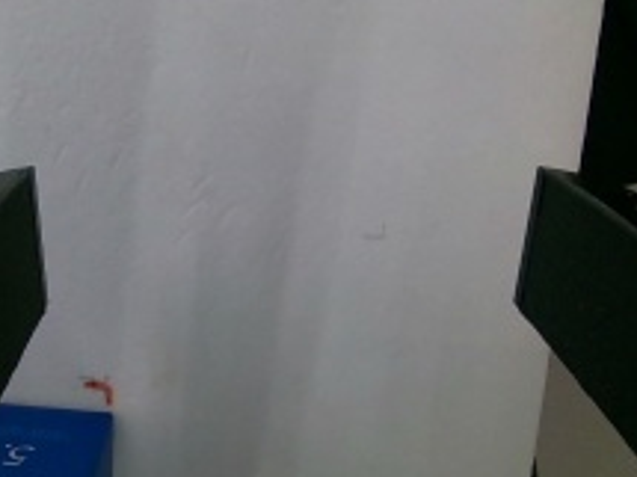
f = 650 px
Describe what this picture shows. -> Two dark gripper jaws are spread apart over a white surface, with part of a blue object at the lower left and a small red mark beside it.
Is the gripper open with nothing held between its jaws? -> Yes, it's open and empty
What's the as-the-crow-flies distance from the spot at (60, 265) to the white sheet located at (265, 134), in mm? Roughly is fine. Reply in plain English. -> The direct distance between the spot at (60, 265) and the white sheet located at (265, 134) works out to 76mm.
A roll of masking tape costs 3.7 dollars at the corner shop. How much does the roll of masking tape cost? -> 3.7 dollars
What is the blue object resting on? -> The white surface
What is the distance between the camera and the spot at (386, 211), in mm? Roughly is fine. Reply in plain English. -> The spot at (386, 211) is at a depth of 204mm.
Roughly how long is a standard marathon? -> About 42 kilometres
